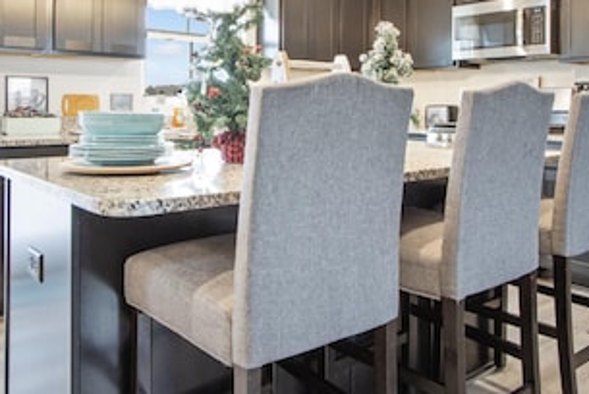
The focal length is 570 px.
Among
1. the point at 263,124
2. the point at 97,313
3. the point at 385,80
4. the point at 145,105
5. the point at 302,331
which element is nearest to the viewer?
the point at 263,124

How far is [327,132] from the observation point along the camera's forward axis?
42.3 inches

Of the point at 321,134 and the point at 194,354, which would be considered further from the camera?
the point at 194,354

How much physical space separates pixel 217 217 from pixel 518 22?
3.24 metres

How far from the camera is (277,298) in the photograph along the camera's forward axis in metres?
1.11

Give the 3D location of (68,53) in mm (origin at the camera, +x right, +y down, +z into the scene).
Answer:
(-1429, -918, 3482)

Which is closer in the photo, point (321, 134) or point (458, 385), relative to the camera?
point (321, 134)

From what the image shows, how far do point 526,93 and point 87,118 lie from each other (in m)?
1.19

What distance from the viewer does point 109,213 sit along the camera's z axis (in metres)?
1.09

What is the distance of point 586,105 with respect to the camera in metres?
1.78

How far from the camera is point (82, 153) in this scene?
161 centimetres

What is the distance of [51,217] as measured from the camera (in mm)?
1445

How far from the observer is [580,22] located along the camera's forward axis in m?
3.69

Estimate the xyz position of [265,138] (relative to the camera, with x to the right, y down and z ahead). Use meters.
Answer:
(-0.05, -0.11, 1.00)

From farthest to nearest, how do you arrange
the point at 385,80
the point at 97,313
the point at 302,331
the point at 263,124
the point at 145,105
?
the point at 145,105
the point at 385,80
the point at 97,313
the point at 302,331
the point at 263,124

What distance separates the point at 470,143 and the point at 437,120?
3455 mm

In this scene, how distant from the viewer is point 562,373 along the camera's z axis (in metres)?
1.92

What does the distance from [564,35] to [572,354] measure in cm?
266

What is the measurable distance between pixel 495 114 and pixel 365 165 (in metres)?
0.49

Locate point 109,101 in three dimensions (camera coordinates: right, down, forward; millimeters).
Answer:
(-1320, -693, 3965)

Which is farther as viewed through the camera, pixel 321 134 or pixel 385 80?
pixel 385 80

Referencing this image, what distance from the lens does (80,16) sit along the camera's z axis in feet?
11.4

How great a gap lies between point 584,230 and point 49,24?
3.10 m
